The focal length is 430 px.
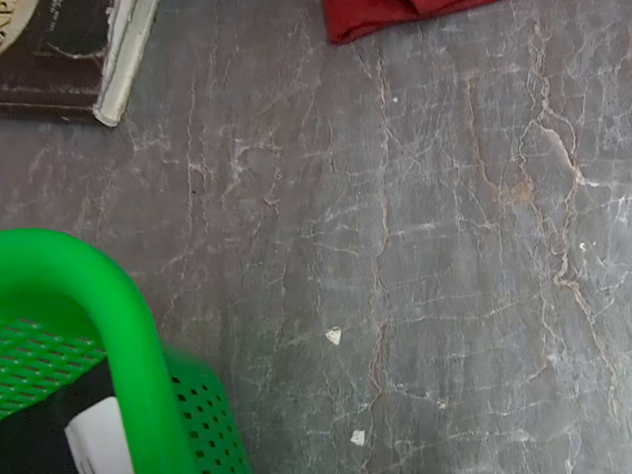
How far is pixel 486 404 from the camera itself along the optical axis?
178 millimetres

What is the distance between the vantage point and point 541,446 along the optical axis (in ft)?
0.538

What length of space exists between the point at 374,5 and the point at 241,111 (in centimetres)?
9.7

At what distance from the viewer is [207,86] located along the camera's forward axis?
302mm

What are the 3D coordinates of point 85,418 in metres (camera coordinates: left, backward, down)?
(0.077, -0.165, 0.060)

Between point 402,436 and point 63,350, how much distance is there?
15.8 cm

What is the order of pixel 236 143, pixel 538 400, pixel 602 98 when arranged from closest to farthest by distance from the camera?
1. pixel 538 400
2. pixel 602 98
3. pixel 236 143

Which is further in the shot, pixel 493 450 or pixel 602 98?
pixel 602 98

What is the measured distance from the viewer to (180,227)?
0.277 m

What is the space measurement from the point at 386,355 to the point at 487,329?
0.166 feet

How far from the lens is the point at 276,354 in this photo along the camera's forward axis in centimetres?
22.9

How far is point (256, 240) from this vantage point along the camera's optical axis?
254 millimetres

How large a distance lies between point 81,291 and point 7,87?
0.807 ft

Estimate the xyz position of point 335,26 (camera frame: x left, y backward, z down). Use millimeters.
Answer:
(-14, -267, -113)

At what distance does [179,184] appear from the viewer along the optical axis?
287 mm

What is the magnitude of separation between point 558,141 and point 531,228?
45 mm

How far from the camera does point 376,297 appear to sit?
215 millimetres

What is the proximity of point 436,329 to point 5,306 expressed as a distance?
17.2 centimetres

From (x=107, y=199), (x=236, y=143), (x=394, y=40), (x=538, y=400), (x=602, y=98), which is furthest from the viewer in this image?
(x=107, y=199)

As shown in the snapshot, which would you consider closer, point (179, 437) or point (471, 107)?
point (179, 437)

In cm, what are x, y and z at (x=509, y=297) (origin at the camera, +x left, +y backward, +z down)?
(-9.1, -18.8, 2.7)

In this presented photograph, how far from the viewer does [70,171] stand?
0.327 meters
